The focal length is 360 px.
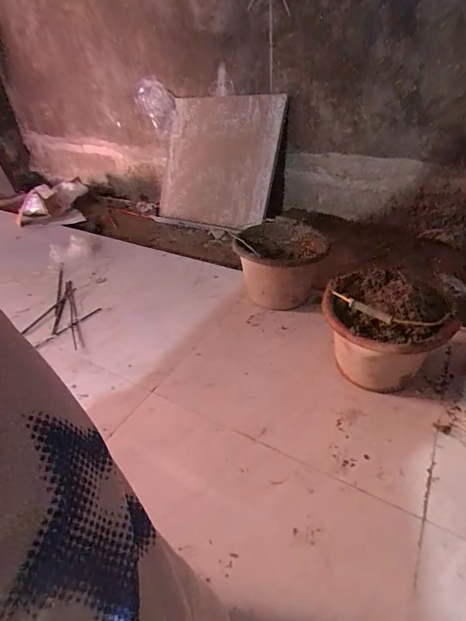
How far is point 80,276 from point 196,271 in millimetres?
416

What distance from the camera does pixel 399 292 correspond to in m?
0.74

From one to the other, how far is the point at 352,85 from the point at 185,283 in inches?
33.89

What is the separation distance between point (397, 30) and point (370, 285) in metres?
0.76

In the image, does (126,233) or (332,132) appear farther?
(126,233)

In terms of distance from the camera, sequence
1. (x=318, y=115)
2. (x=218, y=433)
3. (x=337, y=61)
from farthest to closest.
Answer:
(x=318, y=115) → (x=337, y=61) → (x=218, y=433)

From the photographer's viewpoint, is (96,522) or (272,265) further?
(272,265)

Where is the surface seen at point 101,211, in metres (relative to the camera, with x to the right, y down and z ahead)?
(-0.691, -0.520, 1.902)

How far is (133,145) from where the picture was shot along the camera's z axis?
2073 mm

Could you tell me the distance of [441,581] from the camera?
527 millimetres

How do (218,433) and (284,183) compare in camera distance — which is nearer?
(218,433)

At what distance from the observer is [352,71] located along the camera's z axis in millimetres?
1144

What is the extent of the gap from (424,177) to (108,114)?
5.636 ft

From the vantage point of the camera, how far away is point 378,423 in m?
0.75

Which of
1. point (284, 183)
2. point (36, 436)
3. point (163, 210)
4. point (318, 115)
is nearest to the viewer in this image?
point (36, 436)

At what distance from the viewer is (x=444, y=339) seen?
665 millimetres

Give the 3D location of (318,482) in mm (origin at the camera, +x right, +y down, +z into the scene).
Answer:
(157, 315, 662)

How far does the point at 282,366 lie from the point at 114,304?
0.61 m

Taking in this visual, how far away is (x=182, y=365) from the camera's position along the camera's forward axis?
91.3 cm

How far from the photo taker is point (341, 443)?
2.369 feet

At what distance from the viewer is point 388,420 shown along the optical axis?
75.4 centimetres

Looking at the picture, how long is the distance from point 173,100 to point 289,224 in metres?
1.09

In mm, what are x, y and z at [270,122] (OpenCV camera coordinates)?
(146, -725, 1387)
